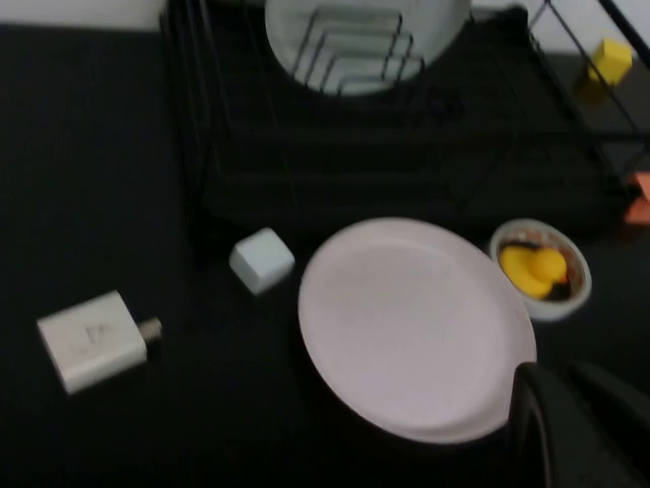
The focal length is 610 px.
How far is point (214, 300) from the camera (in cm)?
46.0
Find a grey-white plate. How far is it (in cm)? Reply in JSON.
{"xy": [367, 41], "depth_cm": 57.6}
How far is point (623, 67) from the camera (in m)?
0.741
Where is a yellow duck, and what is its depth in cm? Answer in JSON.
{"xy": [532, 268], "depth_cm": 51.0}
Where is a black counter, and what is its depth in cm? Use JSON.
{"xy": [91, 183], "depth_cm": 49.9}
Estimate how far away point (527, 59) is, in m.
0.733
